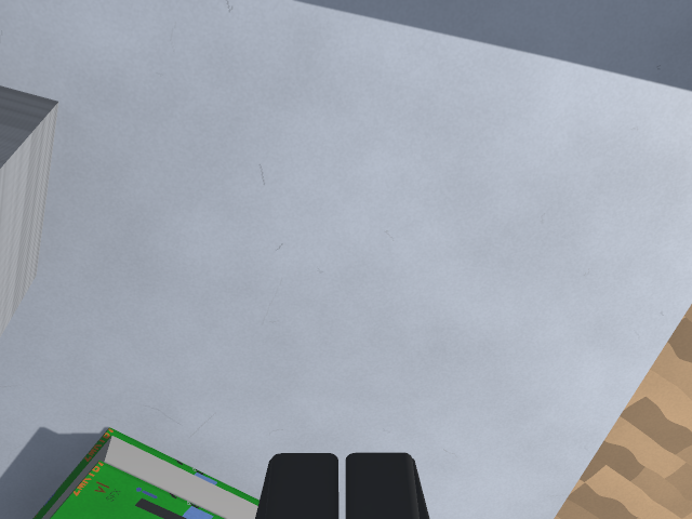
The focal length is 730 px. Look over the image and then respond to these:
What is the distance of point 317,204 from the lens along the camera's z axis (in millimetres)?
181

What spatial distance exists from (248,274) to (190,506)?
0.07m

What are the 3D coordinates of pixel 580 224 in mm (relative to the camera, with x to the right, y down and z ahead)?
(61, -9, 188)

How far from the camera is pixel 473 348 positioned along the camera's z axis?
0.679 feet

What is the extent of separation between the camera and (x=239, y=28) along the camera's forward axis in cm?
15.8

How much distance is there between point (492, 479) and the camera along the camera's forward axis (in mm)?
234

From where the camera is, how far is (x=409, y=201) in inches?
7.16

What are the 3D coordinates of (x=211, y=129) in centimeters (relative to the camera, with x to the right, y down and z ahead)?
(-3.1, -3.0, 16.9)

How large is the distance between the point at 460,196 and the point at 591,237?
3.8cm

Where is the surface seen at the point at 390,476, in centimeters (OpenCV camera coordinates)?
(0.6, 2.9, 9.6)

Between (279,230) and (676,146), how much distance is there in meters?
0.10

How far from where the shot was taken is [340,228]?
0.18 metres

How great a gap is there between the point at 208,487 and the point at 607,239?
0.454ft

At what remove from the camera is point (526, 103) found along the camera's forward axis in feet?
0.56

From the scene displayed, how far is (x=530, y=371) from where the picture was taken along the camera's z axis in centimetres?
21.2

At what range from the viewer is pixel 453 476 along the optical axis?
0.763 ft

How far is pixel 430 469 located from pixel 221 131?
0.13 metres

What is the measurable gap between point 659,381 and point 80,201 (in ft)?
0.57
